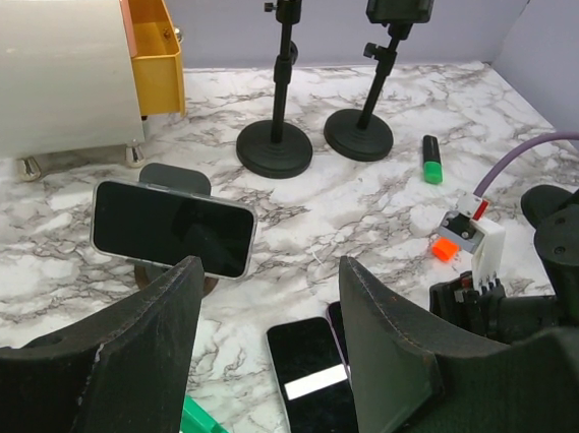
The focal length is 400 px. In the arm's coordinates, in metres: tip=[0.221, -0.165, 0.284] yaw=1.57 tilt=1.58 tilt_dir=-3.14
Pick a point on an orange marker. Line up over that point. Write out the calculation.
Orange marker: pixel (445, 251)
Spot straight below the gripper: (232, 431)
Offset right in the picture ≈ 0.250 m
Offset up in the picture ≈ 0.212 m
Picture right, in the arm's axes = (cos(yaw), sin(yaw)) = (cos(1.57), sin(1.57)) = (0.001, 1.000)
Picture up, in the arm's axes = (-sin(yaw), cos(yaw)) = (-1.000, 0.001)
Move = offset right × picture right + offset up × picture up = 0.250 × (0.001, 1.000) + 0.212 × (-1.000, 0.001) = (-0.212, 0.250) m
Target = tip + move = (0.221, -0.165) + (-0.212, 0.250) = (0.009, 0.085) m
Distance to move = √((-0.212)² + 0.250²) = 0.328 m
Lined up before moving (within 0.02 m)? 0.328 ≥ 0.02, so no
